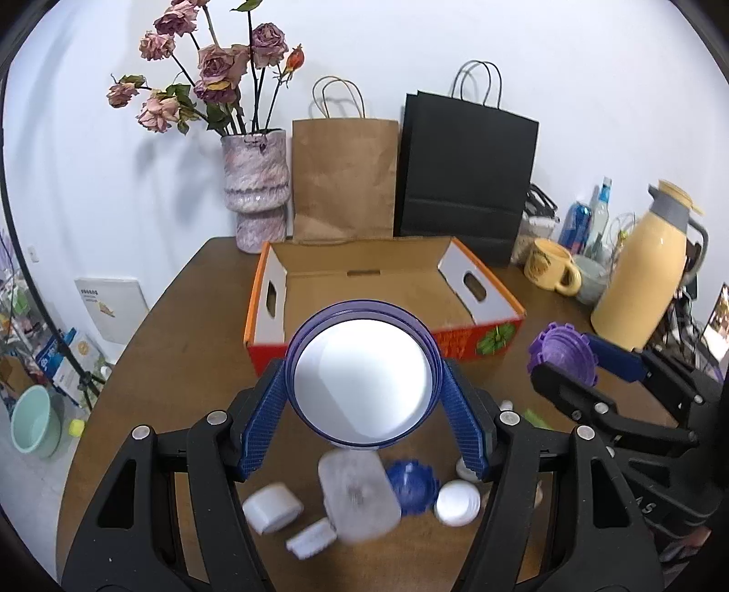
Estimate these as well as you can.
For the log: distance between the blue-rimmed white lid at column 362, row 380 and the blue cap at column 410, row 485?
The direct distance between the blue-rimmed white lid at column 362, row 380 and the blue cap at column 410, row 485 works out to 15.8 centimetres.
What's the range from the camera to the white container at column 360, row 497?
In this image, the depth of the white container at column 360, row 497 is roughly 13.5 centimetres.
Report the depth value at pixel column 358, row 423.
The distance between the camera and pixel column 358, row 423 comes out to 10.7 centimetres.
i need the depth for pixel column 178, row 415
Relative to the camera, pixel column 178, row 415 sits at a depth of 23.4 centimetres.
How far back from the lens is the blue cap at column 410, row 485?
From the viewpoint of this photo, the blue cap at column 410, row 485 is 19.7 centimetres away.
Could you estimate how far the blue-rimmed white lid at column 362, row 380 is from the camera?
The range from the camera to the blue-rimmed white lid at column 362, row 380 is 11.7 centimetres.
